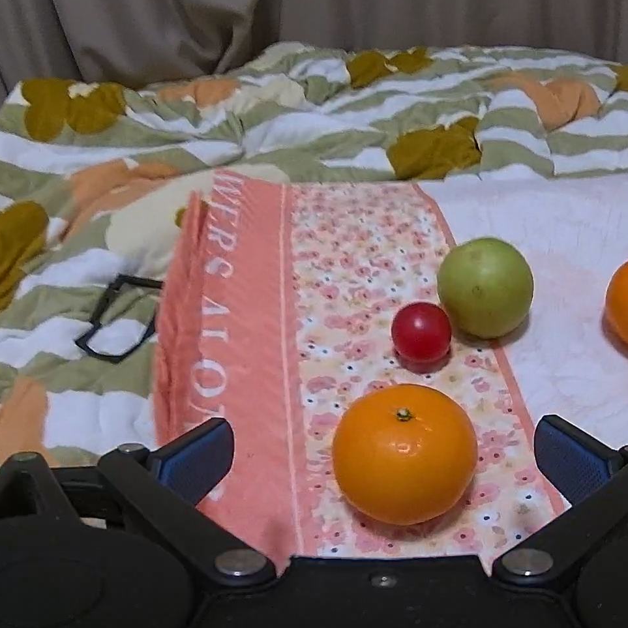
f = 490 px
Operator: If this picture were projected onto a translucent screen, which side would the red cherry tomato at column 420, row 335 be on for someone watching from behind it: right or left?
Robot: Left.
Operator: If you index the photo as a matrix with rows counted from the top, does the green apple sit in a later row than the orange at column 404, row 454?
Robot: No.
